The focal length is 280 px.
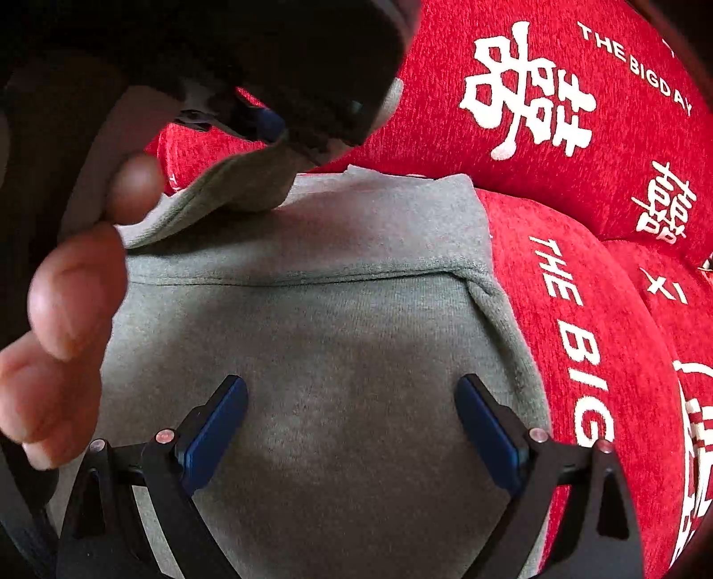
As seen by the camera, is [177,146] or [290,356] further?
[177,146]

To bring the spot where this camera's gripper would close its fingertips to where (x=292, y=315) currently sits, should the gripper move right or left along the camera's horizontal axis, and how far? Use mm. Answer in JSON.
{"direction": "left", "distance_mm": 32}

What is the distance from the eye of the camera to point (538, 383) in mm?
92

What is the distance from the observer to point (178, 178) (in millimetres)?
405

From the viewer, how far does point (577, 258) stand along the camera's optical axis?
19.7 cm

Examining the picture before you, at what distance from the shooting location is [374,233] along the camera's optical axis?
186mm

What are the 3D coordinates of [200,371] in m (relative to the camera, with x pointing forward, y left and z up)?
(0.123, 0.077, -0.035)

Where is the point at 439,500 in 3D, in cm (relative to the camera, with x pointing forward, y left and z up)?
(8.0, -3.4, -7.4)

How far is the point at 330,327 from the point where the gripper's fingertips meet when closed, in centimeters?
2.9

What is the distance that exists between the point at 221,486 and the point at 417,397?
0.092 metres

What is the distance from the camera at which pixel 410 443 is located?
0.318 ft

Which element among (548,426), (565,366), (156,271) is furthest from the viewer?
(156,271)

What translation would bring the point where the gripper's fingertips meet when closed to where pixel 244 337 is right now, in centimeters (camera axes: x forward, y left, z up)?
(0.7, 5.6, 1.9)

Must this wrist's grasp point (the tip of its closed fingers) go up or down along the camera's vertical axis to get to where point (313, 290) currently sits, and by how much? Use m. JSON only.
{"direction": "up", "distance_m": 0.044}

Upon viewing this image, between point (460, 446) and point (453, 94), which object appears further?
point (453, 94)

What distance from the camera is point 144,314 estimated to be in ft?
0.500

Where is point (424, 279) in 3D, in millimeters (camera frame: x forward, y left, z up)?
(161, -45, 15)

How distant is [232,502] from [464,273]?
161mm

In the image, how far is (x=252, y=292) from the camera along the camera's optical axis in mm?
160

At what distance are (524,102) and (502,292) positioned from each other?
27.2cm

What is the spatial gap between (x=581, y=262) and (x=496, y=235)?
0.317ft

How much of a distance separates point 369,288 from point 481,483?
0.382 ft

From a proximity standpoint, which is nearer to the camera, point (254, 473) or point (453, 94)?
point (254, 473)

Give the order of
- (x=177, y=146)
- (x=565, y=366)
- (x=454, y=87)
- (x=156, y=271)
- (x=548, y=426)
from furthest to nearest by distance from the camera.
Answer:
1. (x=177, y=146)
2. (x=454, y=87)
3. (x=156, y=271)
4. (x=565, y=366)
5. (x=548, y=426)

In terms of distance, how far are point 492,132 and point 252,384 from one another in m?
0.344

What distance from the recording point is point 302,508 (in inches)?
3.18

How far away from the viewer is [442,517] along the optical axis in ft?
0.245
